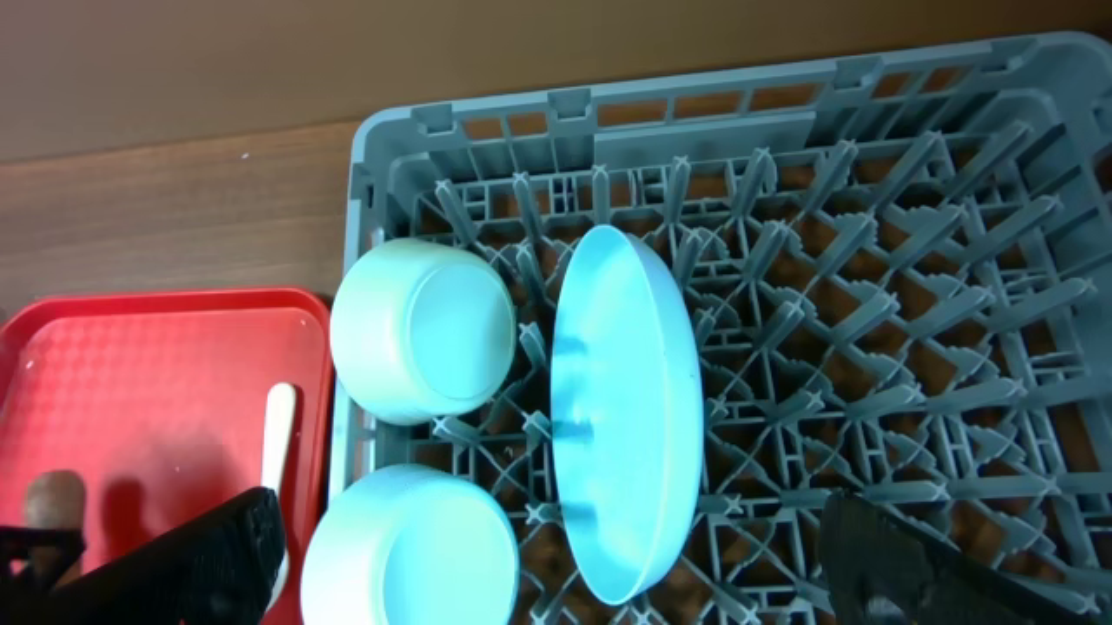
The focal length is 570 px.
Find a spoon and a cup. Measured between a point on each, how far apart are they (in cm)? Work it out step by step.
Spoon: at (284, 396), depth ≈ 42.4 cm
Cup: at (423, 309), depth ≈ 30.6 cm
Gap in the image plane ≈ 14.8 cm
Depth gap = 42.4 - 30.6 = 11.8 cm
Distance = √(gap in the image plane² + depth gap²) = √(14.8² + 11.8²) = 18.9 cm
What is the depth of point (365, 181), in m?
0.383
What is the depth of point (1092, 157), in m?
0.361
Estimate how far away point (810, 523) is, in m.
0.358
